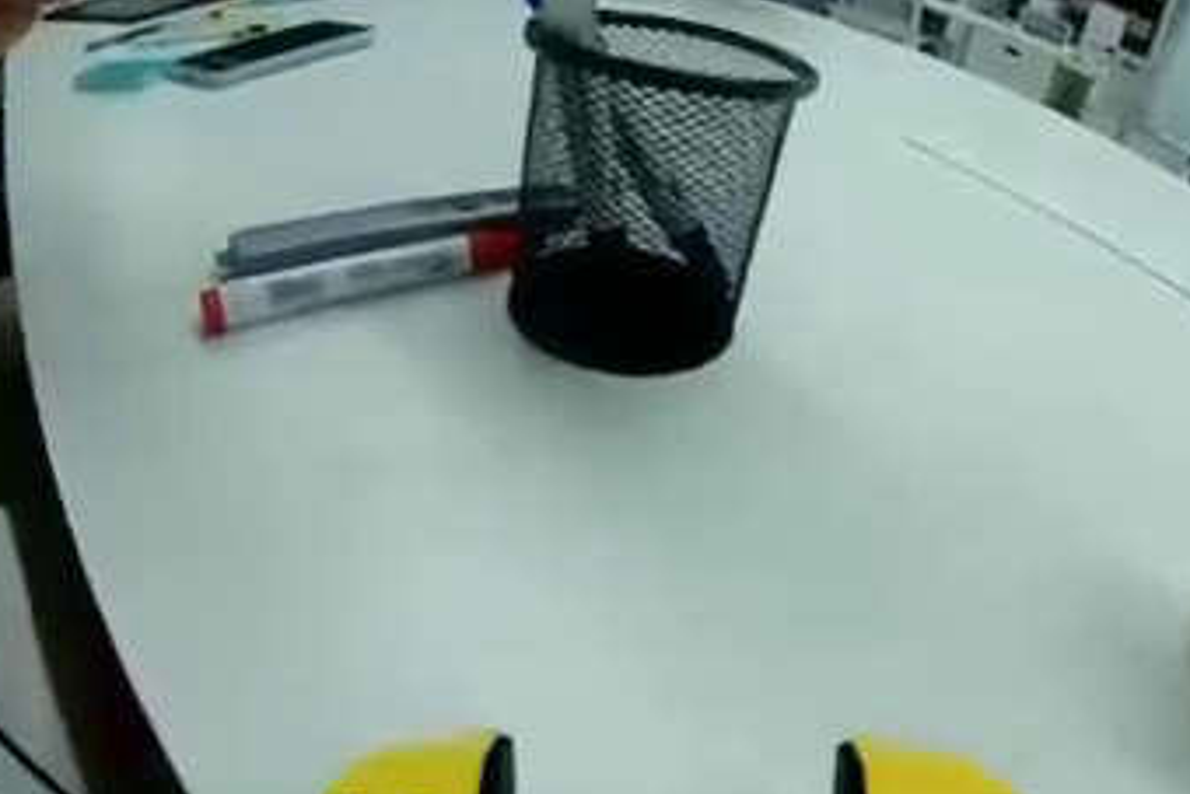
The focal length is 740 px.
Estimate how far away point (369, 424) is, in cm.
19.1
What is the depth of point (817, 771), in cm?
13.6
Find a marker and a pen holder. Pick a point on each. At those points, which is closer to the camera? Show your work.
Marker: at (271, 299), depth ≈ 21.3 cm
Pen holder: at (659, 124), depth ≈ 18.2 cm
Depths: 18.2 < 21.3
Answer: pen holder
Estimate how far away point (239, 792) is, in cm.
10.5
